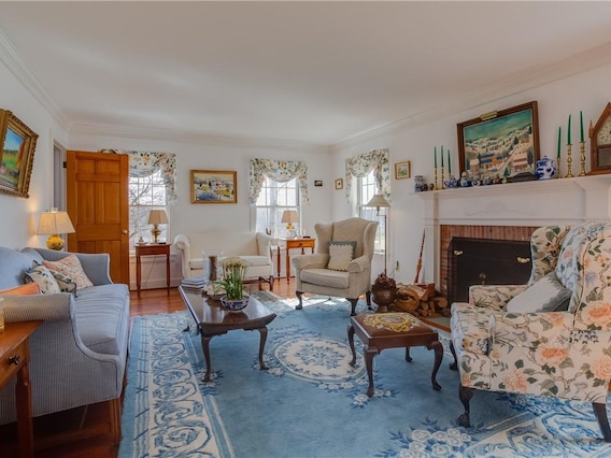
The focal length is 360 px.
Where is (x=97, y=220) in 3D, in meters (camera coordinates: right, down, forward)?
(-2.72, -0.11, 4.80)

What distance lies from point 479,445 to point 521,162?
276cm

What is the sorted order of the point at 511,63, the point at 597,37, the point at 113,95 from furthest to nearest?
the point at 113,95
the point at 511,63
the point at 597,37

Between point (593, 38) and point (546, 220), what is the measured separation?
148cm

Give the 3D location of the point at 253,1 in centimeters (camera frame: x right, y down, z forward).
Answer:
(-32, -140, 224)

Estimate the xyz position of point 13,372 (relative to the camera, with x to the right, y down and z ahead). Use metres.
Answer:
(-1.10, 0.54, 1.38)

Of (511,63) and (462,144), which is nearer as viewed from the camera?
(511,63)

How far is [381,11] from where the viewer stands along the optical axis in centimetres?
233

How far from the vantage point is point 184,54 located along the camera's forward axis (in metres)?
2.96

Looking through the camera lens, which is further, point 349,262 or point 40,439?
point 349,262

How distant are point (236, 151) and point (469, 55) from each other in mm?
4037

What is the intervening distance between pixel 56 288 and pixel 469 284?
3904 millimetres

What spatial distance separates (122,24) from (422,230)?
12.6 ft

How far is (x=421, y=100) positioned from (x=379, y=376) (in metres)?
3.13

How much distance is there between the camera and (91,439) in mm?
1827

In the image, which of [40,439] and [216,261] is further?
[216,261]

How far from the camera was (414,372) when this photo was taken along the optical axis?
8.29 ft

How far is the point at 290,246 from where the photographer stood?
6.09 meters

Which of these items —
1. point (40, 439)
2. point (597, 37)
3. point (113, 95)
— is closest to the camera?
point (40, 439)

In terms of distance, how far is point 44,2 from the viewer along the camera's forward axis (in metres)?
2.27

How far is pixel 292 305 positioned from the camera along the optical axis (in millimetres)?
4409

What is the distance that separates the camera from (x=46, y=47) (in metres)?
2.87

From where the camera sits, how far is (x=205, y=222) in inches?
235
